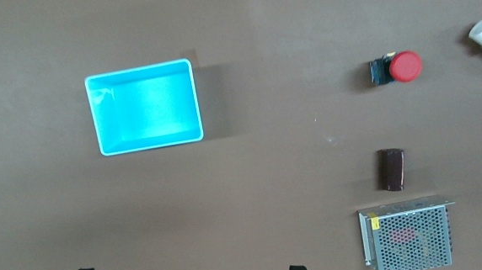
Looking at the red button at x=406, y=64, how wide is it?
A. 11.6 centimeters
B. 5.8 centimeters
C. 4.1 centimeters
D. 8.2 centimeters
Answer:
C.
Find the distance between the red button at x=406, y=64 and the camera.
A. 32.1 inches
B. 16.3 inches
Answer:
B.
